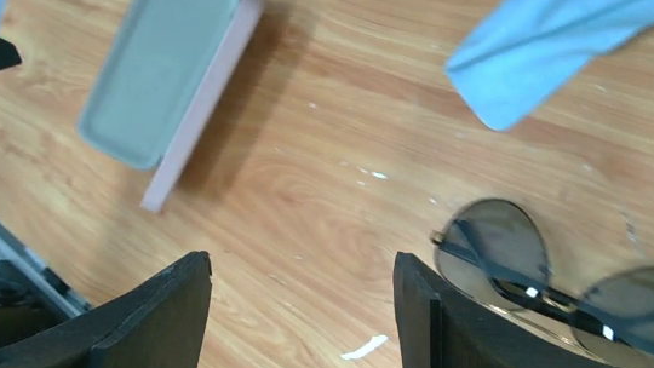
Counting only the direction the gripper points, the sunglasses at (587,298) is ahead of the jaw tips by 1.8 inches.
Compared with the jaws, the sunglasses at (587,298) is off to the right.
